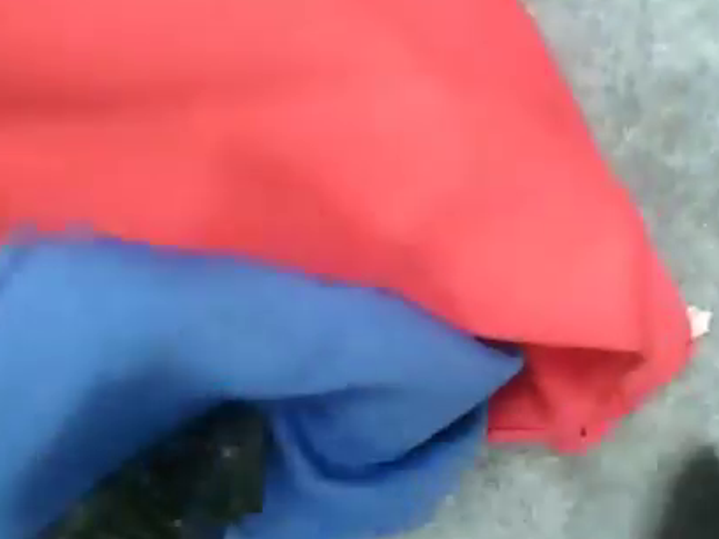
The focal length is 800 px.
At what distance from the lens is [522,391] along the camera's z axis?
5.61 inches

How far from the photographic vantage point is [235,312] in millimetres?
124

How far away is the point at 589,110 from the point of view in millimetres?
146

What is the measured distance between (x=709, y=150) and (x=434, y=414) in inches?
2.68

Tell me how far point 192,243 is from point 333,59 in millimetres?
37

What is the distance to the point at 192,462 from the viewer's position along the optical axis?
4.42 inches

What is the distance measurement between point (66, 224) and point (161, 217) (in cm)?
1.6

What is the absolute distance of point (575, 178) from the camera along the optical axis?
126mm

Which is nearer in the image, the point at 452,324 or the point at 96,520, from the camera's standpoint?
the point at 96,520

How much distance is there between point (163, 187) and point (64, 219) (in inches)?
0.71

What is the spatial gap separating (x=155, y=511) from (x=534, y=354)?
0.068 metres

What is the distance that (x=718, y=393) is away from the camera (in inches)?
6.16

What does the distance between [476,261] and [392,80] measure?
30mm

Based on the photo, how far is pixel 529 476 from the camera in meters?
0.161

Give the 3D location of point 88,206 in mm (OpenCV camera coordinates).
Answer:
(-44, -10, 129)

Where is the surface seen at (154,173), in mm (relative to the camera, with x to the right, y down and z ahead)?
(-33, -15, 127)

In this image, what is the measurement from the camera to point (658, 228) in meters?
0.150

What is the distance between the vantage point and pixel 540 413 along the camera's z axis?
14.3 cm

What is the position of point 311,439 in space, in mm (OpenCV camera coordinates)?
(-8, 29, 137)
